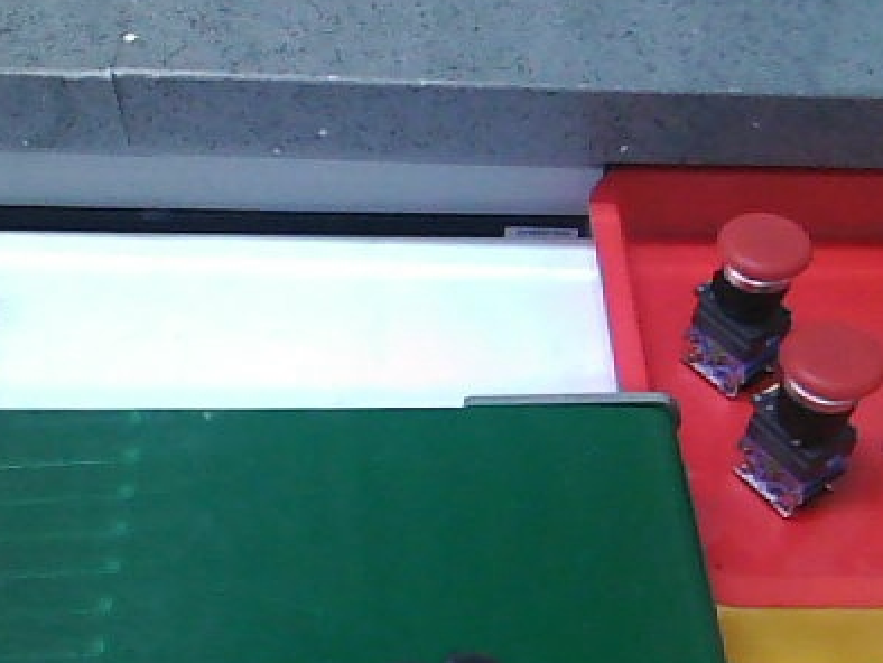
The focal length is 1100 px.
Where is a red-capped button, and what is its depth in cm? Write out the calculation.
Pixel: (765, 247)
Edges: (718, 247), (810, 247)
Span in the image = 810 - 718 = 92 px
True span ~ 3.5 cm
Depth = focal length * true span / span in the image = 1100 * 3.5 / 92 = 41.8 cm
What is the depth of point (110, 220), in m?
0.565
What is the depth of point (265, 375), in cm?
50.1
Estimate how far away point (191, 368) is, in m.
0.501
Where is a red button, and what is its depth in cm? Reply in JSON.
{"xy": [834, 366], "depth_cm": 40.3}
